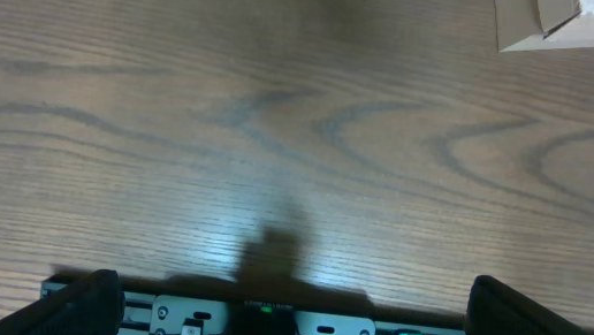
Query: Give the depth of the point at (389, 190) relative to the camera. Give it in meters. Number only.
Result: 0.364
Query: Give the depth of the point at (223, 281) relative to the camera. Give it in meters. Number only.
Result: 0.360
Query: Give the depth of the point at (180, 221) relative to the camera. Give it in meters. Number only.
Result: 0.357
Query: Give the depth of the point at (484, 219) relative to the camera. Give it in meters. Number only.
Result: 0.368
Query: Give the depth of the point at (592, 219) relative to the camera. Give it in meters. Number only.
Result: 0.371
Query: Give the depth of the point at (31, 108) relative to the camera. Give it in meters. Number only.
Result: 0.350
